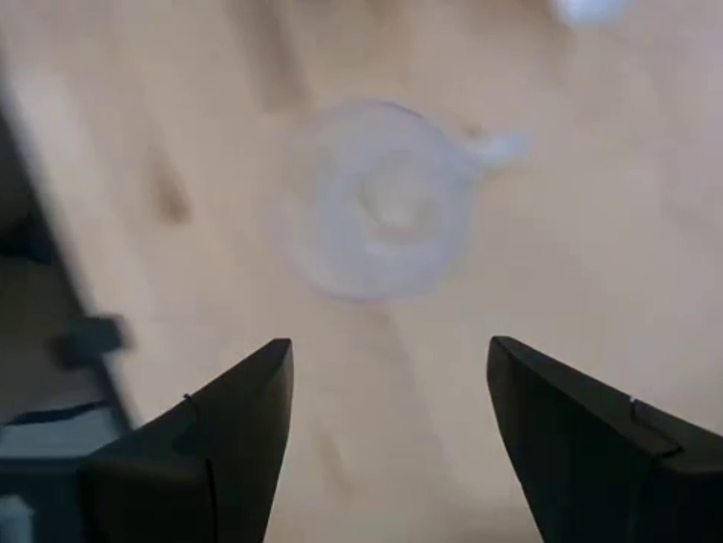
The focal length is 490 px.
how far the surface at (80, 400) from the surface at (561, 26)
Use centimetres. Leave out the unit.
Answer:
35.0
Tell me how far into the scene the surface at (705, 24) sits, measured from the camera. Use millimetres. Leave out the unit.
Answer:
215
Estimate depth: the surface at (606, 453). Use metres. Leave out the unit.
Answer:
0.066
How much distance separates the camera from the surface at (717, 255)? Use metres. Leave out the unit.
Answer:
0.227
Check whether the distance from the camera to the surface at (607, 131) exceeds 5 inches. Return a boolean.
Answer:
true
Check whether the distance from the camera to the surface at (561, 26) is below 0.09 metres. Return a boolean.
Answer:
false
